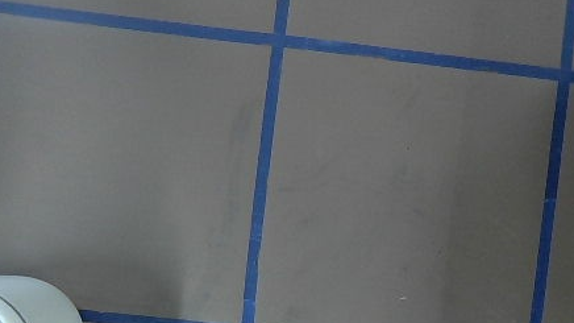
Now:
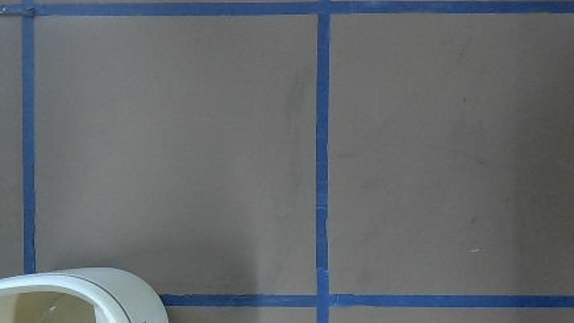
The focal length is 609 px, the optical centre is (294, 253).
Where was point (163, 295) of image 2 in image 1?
[83, 311]
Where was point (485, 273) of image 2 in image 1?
[410, 322]
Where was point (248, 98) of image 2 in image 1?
[192, 120]
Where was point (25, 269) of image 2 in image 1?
out of view
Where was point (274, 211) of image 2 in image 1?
[207, 237]
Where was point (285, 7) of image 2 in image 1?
[239, 34]
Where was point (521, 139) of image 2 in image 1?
[460, 193]
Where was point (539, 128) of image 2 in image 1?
[477, 184]
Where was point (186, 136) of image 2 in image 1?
[125, 151]
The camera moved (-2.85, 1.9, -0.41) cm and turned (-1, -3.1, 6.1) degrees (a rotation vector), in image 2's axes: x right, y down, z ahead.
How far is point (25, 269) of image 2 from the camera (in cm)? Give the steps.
In image 1: out of view, so can't triangulate
Estimated depth ~ 50.6 cm
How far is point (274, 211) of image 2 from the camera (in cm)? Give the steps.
In image 1: (207, 237)
Lens distortion: small
With the camera's turn undone = (207, 237) rotated by (1, 3.1, -6.1) degrees = (239, 234)
Parallax in x = 239 - 274 = -35 px
Pixels from centre = 239 - 294 = -55 px
Depth = (focal length * move right - pixels from centre * move ahead) / parallax = (609 * (-2.85) - (-55) * (-0.41)) / (-35) = (-1735.65 - 22.55) / (-35) = -1758.2 / (-35) = 50.2 cm
